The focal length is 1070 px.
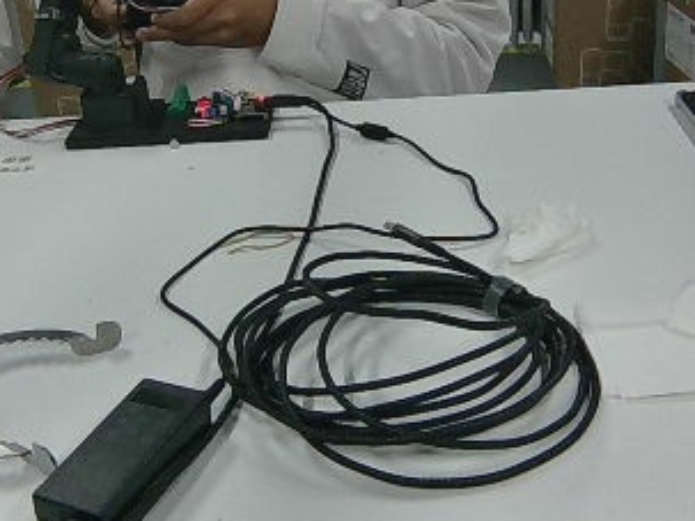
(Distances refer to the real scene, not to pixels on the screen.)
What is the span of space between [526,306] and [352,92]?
0.581m

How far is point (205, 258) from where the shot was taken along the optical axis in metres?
0.804

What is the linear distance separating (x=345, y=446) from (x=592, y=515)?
13.8cm

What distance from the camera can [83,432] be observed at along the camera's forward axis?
63.5cm

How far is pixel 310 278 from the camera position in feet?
2.373

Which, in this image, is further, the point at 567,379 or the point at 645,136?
the point at 645,136

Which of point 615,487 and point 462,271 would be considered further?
point 462,271

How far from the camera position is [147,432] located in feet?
1.918

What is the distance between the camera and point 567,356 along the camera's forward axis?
644mm

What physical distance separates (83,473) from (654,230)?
449mm

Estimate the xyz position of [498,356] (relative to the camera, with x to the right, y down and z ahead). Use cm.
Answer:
(9.1, 5.8, 65.7)

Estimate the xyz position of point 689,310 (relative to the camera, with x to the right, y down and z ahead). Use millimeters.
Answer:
(218, 32, 694)

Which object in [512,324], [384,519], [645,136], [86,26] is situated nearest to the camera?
[384,519]

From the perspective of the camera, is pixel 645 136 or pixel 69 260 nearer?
pixel 69 260

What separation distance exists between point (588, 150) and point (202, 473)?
1.570 feet

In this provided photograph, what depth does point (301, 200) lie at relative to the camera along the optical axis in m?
0.878

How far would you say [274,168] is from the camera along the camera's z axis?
93.4 centimetres

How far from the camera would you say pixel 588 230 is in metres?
0.794

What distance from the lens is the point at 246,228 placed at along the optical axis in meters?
0.840

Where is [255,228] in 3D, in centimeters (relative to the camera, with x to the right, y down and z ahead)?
(-7.2, -2.5, 83.9)

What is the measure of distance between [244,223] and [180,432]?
28.7cm

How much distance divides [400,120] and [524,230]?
25.1 cm

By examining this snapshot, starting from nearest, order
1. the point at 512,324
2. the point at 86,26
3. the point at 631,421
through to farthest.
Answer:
the point at 631,421
the point at 512,324
the point at 86,26
